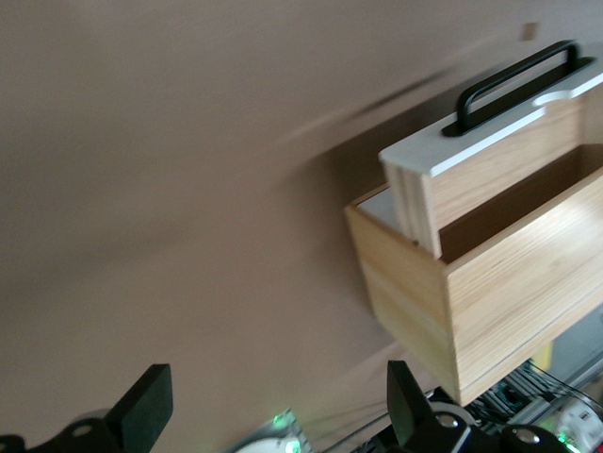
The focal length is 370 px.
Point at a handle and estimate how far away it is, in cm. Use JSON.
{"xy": [467, 122], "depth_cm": 35.6}
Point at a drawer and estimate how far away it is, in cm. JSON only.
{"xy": [482, 306], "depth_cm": 41.7}
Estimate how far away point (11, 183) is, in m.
0.353
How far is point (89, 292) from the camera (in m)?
0.427
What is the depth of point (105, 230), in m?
0.407
